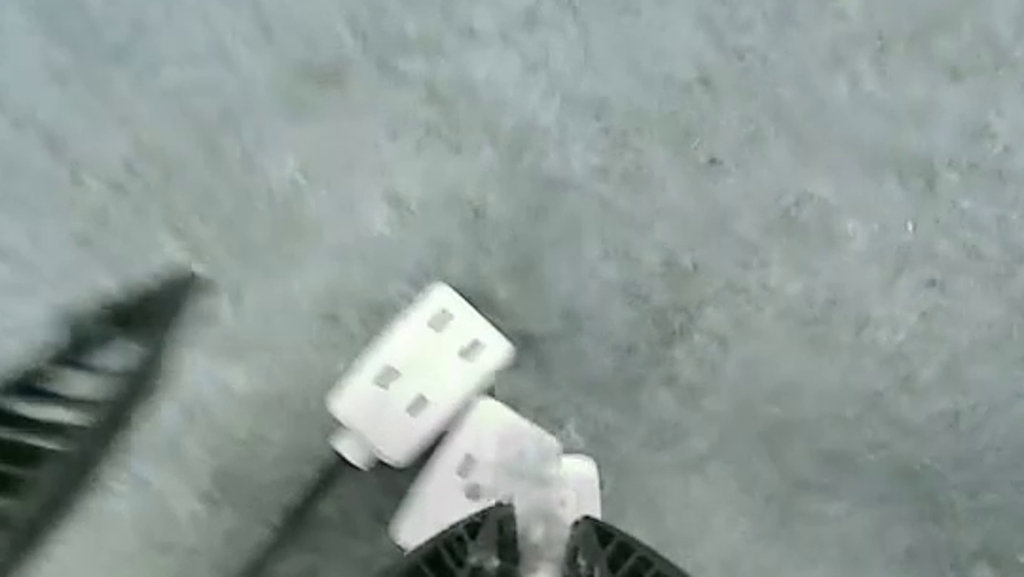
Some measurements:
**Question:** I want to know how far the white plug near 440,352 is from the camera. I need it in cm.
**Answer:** 24.4 cm.

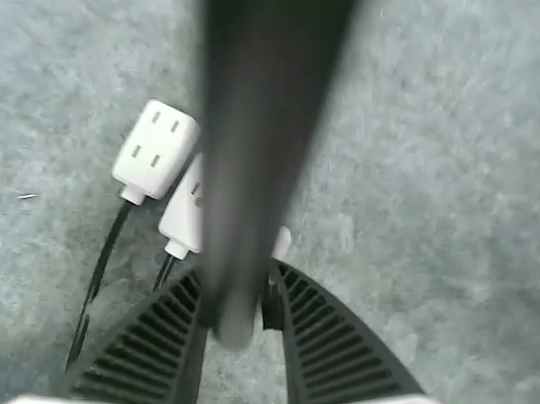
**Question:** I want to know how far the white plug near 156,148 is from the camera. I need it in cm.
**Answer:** 24.8 cm.

